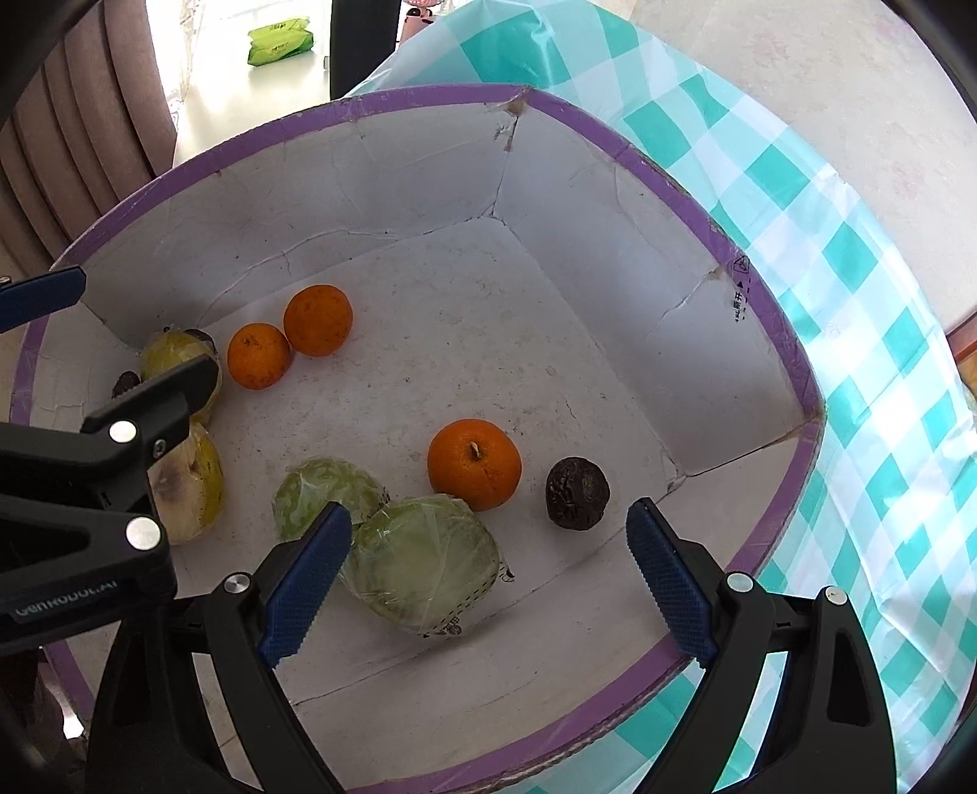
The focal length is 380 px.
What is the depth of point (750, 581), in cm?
6.5
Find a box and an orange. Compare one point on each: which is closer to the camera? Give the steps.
Box: pixel (764, 342), depth ≈ 13.9 cm
Orange: pixel (474, 462), depth ≈ 16.4 cm
Compare the depths: 13.9 < 16.4
Answer: box
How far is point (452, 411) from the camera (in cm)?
20.8
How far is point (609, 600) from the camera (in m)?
0.125
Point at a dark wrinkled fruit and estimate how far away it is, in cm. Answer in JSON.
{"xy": [577, 492], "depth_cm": 17.4}
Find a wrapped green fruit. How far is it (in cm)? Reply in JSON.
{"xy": [422, 562], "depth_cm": 13.3}
